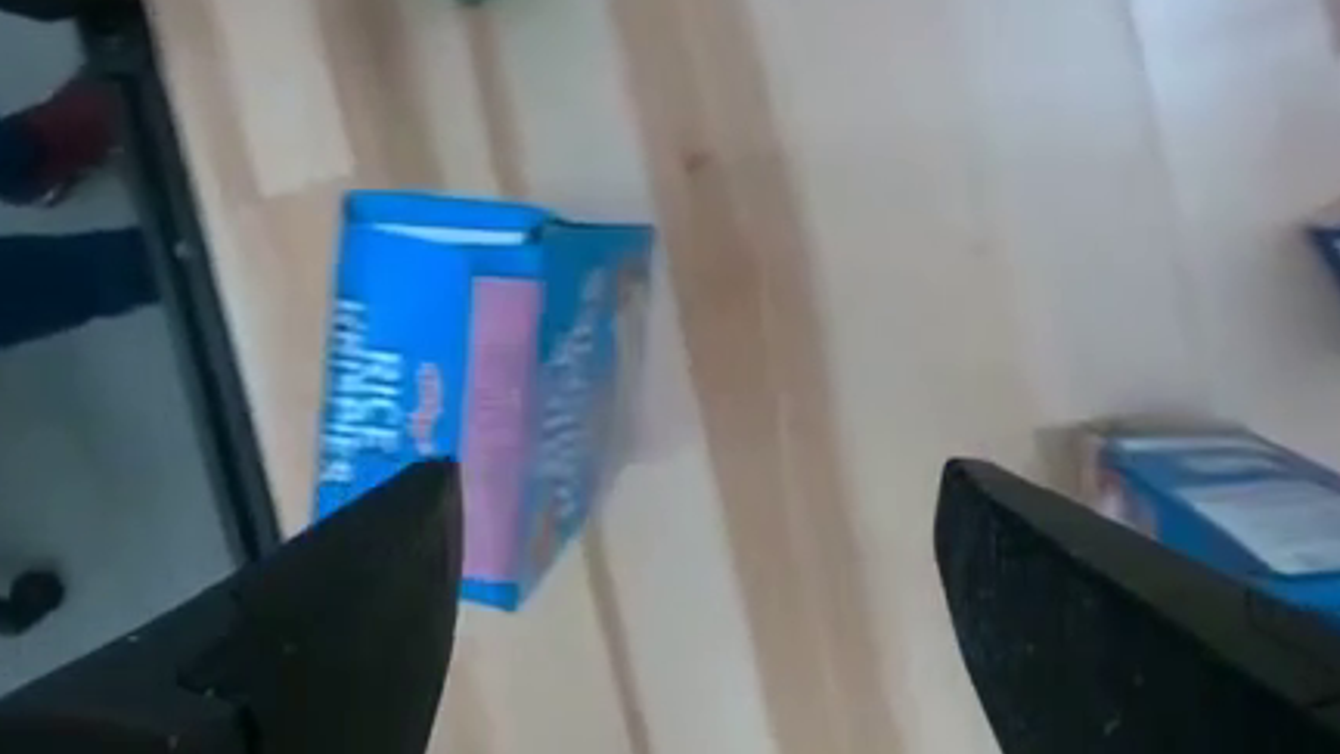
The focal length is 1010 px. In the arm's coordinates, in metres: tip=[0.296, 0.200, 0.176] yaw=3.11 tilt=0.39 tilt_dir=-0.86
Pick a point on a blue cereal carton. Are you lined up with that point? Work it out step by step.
Blue cereal carton: pixel (491, 293)
Going straight down, the gripper lands at: (812, 352)
Error right in the image ≈ -0.044 m
Error up in the image ≈ 0.021 m
Image right, in the arm's axes = (cos(yaw), sin(yaw)) = (cos(3.11), sin(3.11)) = (-1.000, 0.032)
Image up, in the arm's axes = (-sin(yaw), cos(yaw)) = (-0.032, -1.000)
Move = error right × image right + error up × image up = -0.044 × (-1.000, 0.032) + 0.021 × (-0.032, -1.000) = (0.043, -0.022) m
New position = tip + move = (0.296, 0.200) + (0.043, -0.022) = (0.339, 0.178) m
Distance to move = √(0.043² + (-0.022)²) = 0.048 m
Lined up (within 0.02 m)? 0.048 ≥ 0.02, so no
